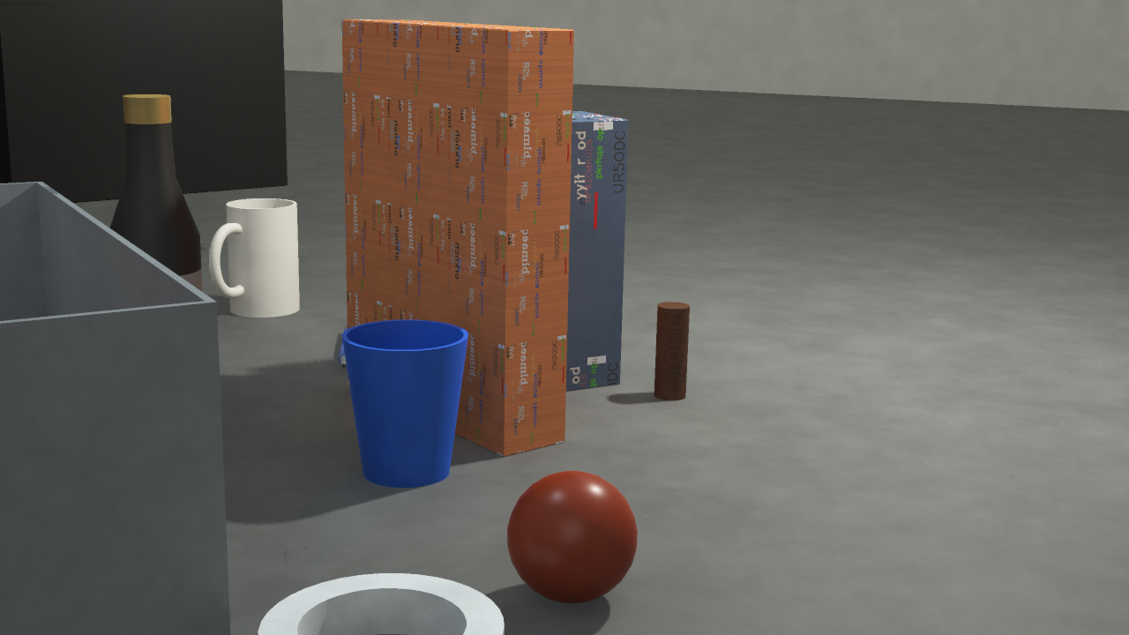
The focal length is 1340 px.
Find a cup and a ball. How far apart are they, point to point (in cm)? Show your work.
Cup: pixel (405, 398), depth ≈ 81.9 cm
Ball: pixel (571, 536), depth ≈ 65.5 cm
Difference across the image ≈ 11.6 cm
Depth difference = 81.9 - 65.5 = 16.4 cm
Total distance = √(difference across the image² + depth difference²) = √(11.6² + 16.4²) = 20.1 cm
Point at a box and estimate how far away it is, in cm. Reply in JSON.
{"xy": [466, 206], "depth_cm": 89.4}
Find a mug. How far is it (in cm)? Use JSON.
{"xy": [258, 257], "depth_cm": 124.6}
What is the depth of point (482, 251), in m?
0.886
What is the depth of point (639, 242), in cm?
167.1
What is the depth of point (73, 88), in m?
1.321
